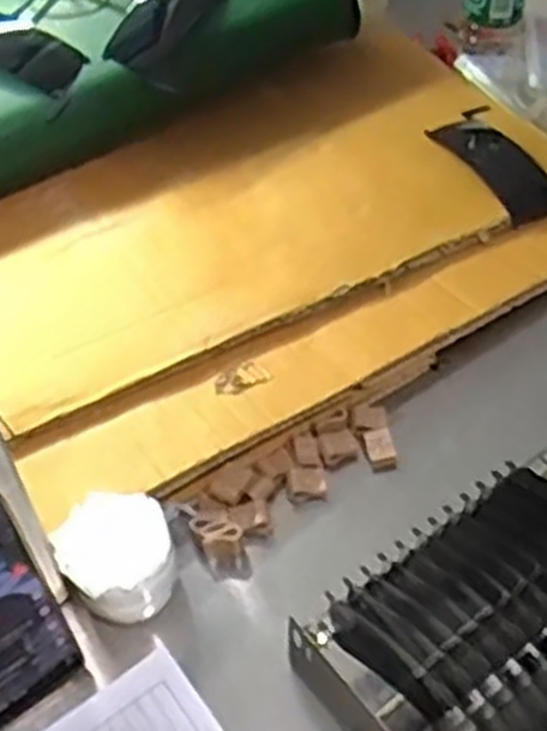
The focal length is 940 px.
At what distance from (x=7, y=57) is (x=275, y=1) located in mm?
264

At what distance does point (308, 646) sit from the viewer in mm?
533

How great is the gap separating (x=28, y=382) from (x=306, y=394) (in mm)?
205

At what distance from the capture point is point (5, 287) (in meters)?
0.755

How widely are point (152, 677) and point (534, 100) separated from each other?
65.2 cm

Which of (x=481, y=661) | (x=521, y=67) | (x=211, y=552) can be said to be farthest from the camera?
(x=521, y=67)

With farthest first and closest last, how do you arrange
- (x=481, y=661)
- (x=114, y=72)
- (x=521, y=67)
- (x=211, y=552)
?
(x=521, y=67) > (x=114, y=72) > (x=211, y=552) > (x=481, y=661)

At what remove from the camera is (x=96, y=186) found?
831 mm

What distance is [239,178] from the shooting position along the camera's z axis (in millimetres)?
855

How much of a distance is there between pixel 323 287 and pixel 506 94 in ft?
1.075

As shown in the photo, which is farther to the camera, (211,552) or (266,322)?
(266,322)

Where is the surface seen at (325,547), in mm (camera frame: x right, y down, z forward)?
(37, 127, 656)

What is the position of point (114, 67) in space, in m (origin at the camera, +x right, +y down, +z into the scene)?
(-0.135, -0.253, 0.799)

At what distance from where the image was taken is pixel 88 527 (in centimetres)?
58.2

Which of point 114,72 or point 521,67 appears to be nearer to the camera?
point 114,72

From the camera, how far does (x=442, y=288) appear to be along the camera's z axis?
30.08 inches

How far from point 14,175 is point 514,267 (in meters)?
0.428

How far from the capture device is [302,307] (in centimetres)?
74.3

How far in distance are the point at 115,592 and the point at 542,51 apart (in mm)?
715

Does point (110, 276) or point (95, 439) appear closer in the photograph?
point (95, 439)

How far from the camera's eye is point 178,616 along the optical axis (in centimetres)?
63.7

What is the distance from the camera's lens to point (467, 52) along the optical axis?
0.994 metres

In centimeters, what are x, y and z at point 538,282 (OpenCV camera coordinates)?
(21.5, -6.7, 75.9)
